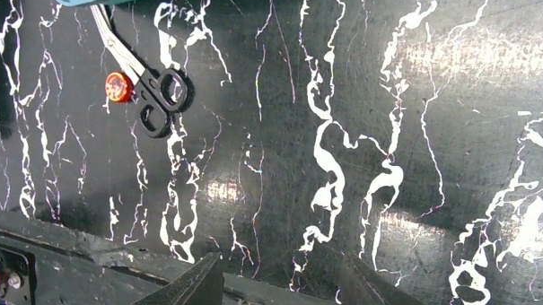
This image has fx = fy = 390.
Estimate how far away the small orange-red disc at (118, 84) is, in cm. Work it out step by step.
Real size ≈ 2.5 cm
Edge pixels: (118, 72), (118, 101)
Apparent size = 101 − 72 = 29 px
Distance = focal length × real size / apparent size = 390 × 2.5 / 29 = 33.6 cm
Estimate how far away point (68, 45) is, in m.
0.363
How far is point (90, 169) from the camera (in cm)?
38.1
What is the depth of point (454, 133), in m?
0.241
